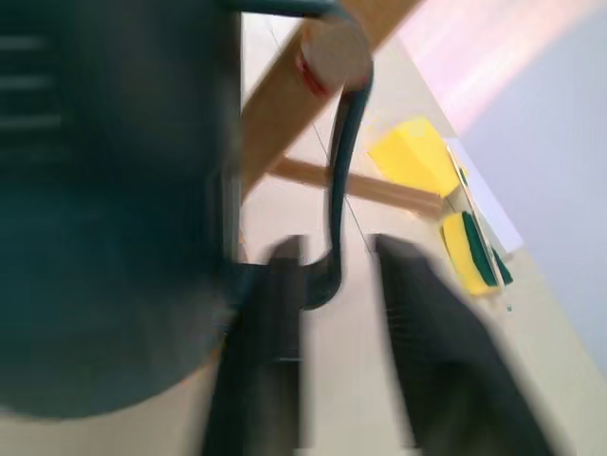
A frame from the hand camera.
Prompt: I'd like the distance from the camera to the spot at (x=61, y=214). A rough figure will do.
Response: 60 millimetres

Prompt: I need to know if the spot at (x=156, y=381) is closer than 230 millimetres to the camera. True or false?
Response: True

Prompt: closer to camera: the spot at (x=35, y=188) or the spot at (x=255, y=100)?
Response: The spot at (x=35, y=188)

Prompt: How far is the spot at (x=388, y=30) from me, looking through this camera? A rough figure will do.
Response: 110 millimetres

